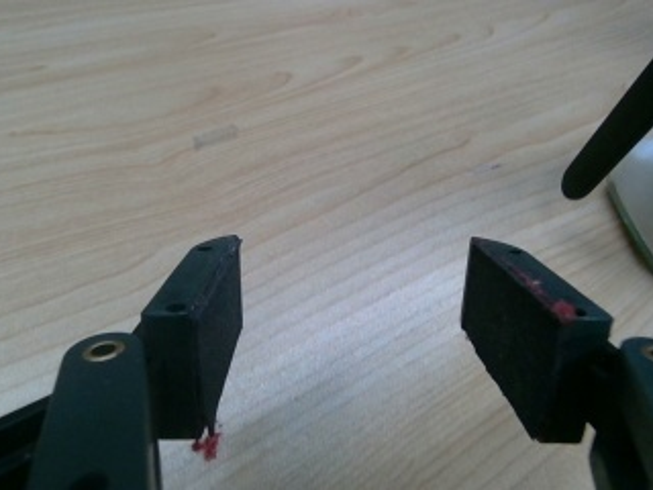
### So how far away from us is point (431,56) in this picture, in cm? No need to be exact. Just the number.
28

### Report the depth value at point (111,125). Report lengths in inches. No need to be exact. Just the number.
8

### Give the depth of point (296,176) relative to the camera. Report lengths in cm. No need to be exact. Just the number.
19

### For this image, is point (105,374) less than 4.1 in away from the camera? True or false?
True.

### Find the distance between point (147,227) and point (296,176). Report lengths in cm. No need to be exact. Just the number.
6

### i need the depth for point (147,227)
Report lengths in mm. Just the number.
163

